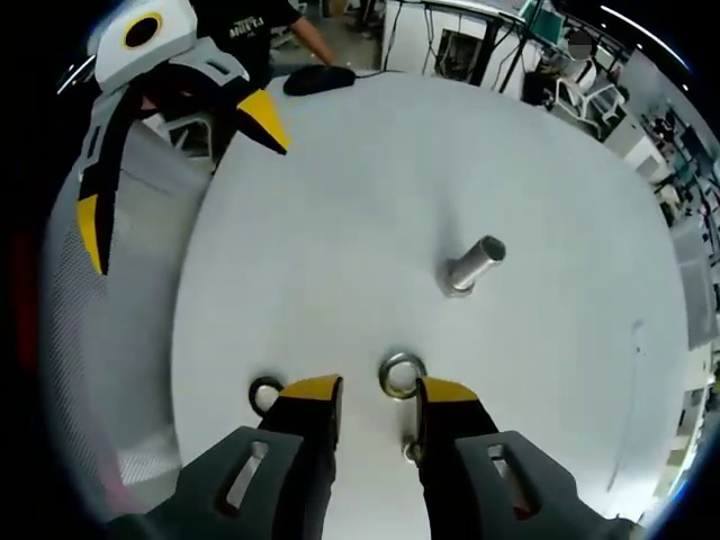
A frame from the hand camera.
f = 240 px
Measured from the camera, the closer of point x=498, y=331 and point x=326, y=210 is point x=498, y=331.
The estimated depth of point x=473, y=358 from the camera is 6.6 inches.
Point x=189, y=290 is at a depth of 7.0 inches.
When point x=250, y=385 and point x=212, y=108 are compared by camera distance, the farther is point x=250, y=385.
